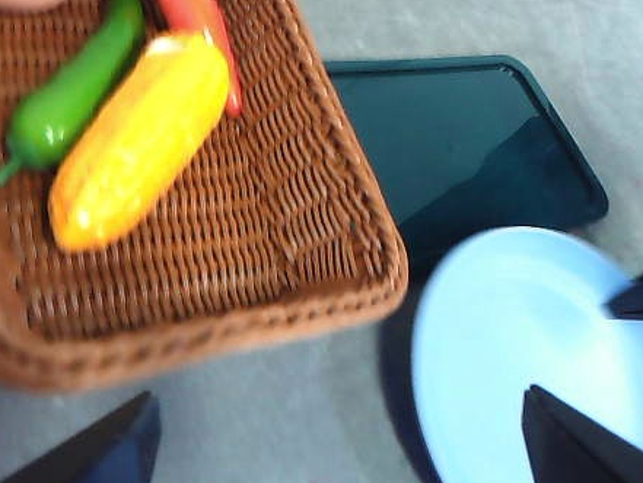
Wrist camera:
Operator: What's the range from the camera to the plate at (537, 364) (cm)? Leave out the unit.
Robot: 41.2
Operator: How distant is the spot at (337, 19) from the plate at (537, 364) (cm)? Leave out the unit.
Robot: 29.1
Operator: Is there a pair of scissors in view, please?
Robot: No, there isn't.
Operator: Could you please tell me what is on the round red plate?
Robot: The round plate is actually light blue, not red.
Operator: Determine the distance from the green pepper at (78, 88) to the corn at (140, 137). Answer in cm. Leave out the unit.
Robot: 4.6
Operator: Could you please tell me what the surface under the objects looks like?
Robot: A plain grey surface
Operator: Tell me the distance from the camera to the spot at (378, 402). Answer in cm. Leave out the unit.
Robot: 35.5
